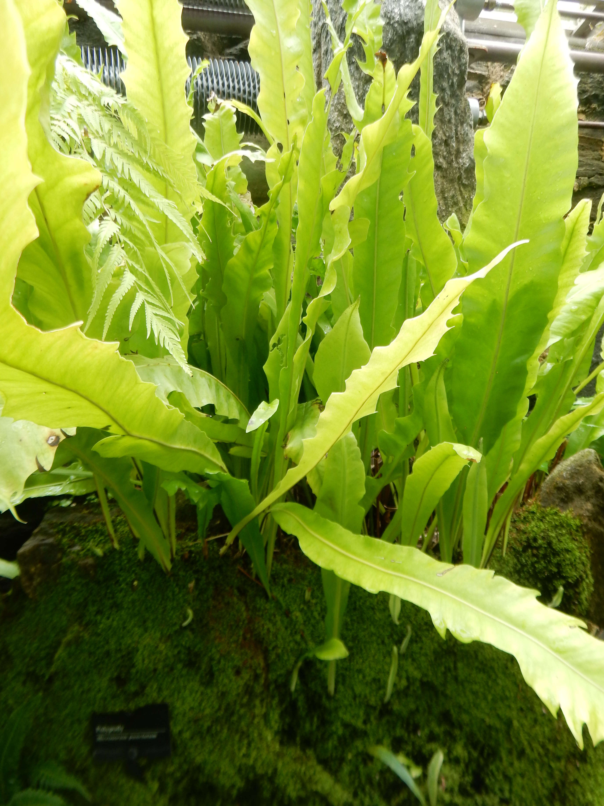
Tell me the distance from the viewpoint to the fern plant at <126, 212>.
about 58.8 cm

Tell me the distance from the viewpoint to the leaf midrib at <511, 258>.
about 68.3 cm

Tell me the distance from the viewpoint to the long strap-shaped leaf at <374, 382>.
about 55.0 cm

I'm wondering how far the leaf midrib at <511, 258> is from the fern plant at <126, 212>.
about 41.7 cm

